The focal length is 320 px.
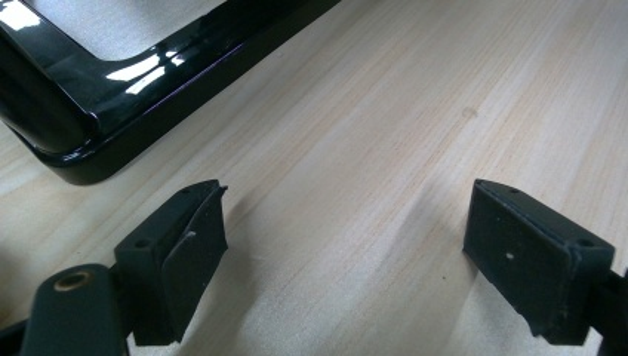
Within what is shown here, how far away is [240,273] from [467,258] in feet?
0.233

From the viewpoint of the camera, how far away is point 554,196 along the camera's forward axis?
0.112 meters

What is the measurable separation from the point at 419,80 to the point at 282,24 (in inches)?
2.58

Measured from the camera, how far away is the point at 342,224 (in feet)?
0.348

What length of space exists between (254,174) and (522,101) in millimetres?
114

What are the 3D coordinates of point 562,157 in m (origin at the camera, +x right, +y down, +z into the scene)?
(0.093, -0.008, 0.120)

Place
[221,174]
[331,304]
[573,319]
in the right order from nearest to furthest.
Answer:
1. [573,319]
2. [331,304]
3. [221,174]

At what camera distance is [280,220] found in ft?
0.350

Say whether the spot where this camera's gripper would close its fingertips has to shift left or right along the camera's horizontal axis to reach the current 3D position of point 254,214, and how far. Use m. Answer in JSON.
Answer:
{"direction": "left", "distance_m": 0.030}

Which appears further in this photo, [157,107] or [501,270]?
[157,107]

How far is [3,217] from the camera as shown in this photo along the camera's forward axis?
0.348ft

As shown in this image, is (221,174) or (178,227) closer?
(178,227)

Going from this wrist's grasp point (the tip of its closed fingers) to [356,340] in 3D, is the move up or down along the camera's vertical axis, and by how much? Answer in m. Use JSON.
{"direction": "down", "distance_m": 0.038}

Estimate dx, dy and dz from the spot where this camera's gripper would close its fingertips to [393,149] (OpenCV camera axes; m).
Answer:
(0.020, -0.018, 0.007)

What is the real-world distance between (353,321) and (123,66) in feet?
0.400

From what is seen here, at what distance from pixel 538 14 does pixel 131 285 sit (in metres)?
0.208

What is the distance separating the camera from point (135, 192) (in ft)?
0.364

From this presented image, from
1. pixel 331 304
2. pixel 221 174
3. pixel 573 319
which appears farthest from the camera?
pixel 221 174

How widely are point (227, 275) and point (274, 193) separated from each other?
3.1 centimetres

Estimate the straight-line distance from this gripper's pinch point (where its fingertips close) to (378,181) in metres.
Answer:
0.014

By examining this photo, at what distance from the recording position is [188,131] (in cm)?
12.4

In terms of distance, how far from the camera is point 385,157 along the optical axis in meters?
0.119

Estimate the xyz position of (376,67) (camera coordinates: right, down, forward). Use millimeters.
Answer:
(28, -49, 142)

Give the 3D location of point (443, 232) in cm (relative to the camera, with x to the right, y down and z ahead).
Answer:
(4.2, 1.8, 10.5)

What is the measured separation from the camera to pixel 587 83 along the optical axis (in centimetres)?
13.9

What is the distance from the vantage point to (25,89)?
3.36 inches
